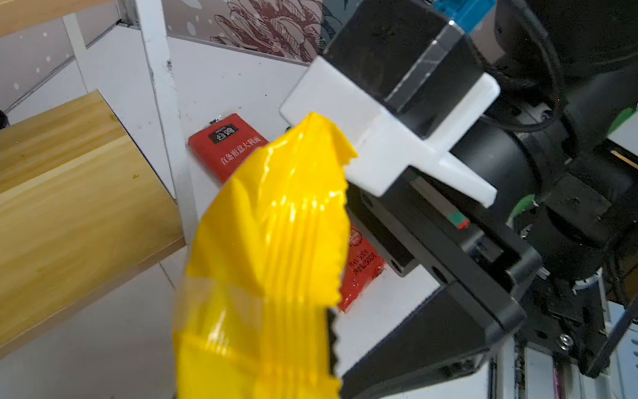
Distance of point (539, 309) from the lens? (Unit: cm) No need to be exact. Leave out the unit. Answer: 45
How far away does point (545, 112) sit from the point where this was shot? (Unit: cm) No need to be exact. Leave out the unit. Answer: 19
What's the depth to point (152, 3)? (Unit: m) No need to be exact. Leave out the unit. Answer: 0.16
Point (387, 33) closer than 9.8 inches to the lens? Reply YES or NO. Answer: YES
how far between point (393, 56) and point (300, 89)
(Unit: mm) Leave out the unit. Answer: 26
